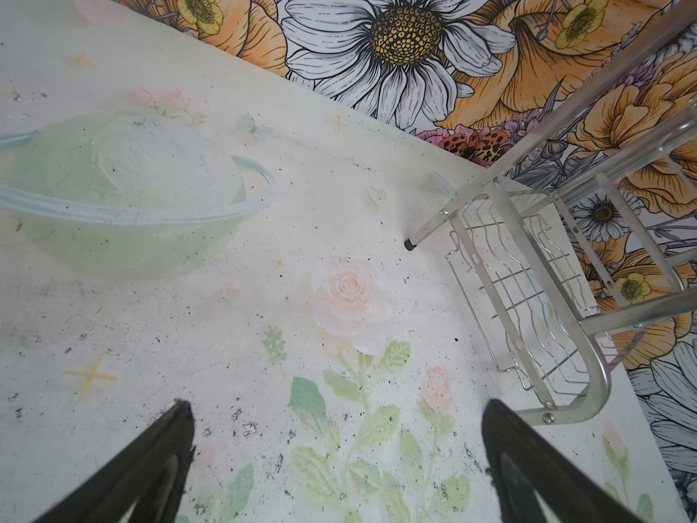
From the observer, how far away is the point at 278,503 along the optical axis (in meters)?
0.241

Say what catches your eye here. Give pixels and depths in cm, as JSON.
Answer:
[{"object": "dish rack", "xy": [452, 212], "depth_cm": 35.8}, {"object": "desk", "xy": [159, 325], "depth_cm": 25.1}]

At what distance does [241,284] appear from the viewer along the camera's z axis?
29.8 cm

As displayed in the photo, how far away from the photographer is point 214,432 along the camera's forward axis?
24.0cm

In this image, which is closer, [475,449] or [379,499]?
[379,499]

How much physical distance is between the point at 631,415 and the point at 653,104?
0.522m

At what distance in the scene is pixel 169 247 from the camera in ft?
0.914

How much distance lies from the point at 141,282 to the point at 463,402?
36.8cm

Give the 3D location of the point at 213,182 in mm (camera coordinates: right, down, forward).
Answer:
(-155, -84, 329)

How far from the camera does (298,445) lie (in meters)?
0.264

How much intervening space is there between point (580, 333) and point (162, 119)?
47.6cm

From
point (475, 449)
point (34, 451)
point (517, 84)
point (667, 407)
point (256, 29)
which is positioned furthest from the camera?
point (667, 407)

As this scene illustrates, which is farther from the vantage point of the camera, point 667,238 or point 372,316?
point 667,238

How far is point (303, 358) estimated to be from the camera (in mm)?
297

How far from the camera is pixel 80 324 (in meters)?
0.227

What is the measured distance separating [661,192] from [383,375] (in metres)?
0.698

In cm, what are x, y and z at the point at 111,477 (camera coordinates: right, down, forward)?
(-5.2, 4.4, 6.5)

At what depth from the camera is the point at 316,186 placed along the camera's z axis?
398mm
